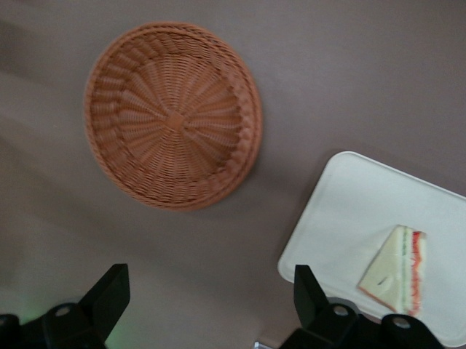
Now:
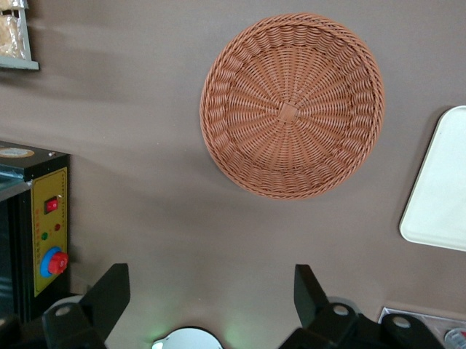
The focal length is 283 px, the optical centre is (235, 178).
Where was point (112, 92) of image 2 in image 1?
[15, 66]
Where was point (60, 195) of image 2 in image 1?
out of view
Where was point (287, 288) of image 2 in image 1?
[163, 299]
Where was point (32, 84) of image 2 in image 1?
out of view
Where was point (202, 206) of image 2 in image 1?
[89, 198]
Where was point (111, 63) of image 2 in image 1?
[17, 36]
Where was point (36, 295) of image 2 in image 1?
out of view
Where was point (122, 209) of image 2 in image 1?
[13, 183]
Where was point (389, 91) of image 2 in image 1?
[283, 121]
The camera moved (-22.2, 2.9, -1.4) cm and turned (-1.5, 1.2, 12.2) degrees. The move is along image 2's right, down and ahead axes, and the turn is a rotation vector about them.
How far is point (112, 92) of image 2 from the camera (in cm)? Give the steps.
Same point in image 1: (15, 66)
Lens distortion: small
Corrected for the turn = (15, 66) rotated by (1.5, -1.2, -12.2) degrees = (-17, 107)
Shift in x = -17 - 112 = -129 px
Pixels from centre = -17 - 235 = -252 px
Depth = (focal length * move right - pixels from centre * move ahead) / shift = (283 * (-22.2) - (-252) * (-1.4)) / (-129) = (-6282.6 - 352.8) / (-129) = -6635.4 / (-129) = 51.4 cm
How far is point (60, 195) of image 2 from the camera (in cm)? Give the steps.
Same point in image 1: out of view, so can't triangulate
Depth ~ 53.4 cm
